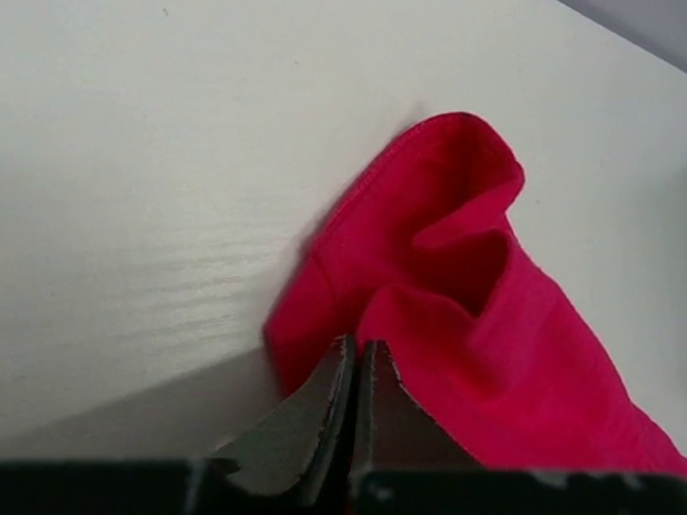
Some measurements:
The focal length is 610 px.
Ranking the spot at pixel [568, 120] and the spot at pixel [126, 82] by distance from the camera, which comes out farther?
spot at pixel [568, 120]
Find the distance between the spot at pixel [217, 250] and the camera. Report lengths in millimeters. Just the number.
147
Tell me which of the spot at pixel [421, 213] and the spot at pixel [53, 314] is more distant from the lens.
spot at pixel [421, 213]
